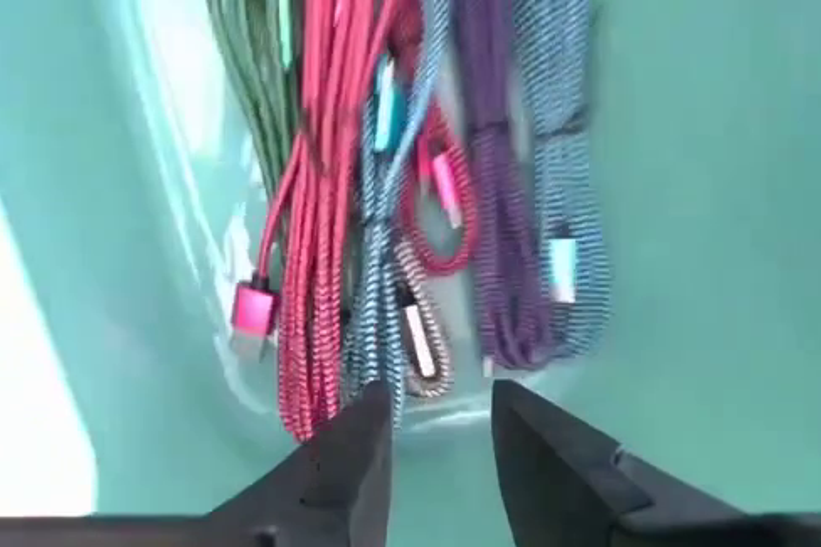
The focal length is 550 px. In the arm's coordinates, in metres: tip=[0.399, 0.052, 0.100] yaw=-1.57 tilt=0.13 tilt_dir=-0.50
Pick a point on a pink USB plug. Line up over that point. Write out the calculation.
Pink USB plug: pixel (256, 302)
Spot straight below the gripper: (411, 298)
Error right in the picture ≈ -0.054 m
Error up in the picture ≈ 0.000 m
Picture right, in the arm's axes = (cos(yaw), sin(yaw)) = (cos(-1.57), sin(-1.57)) = (0.001, -1.000)
Picture up, in the arm's axes = (-sin(yaw), cos(yaw)) = (1.000, 0.001)
Move = error right × picture right + error up × picture up = -0.054 × (0.001, -1.000) + 0.000 × (1.000, 0.001) = (0.000, 0.054) m
New position = tip + move = (0.399, 0.052) + (0.000, 0.054) = (0.399, 0.106) m
Distance to move = √(0.000² + 0.054²) = 0.054 m
Already lined up (within 0.02 m)? 0.054 ≥ 0.02, so no
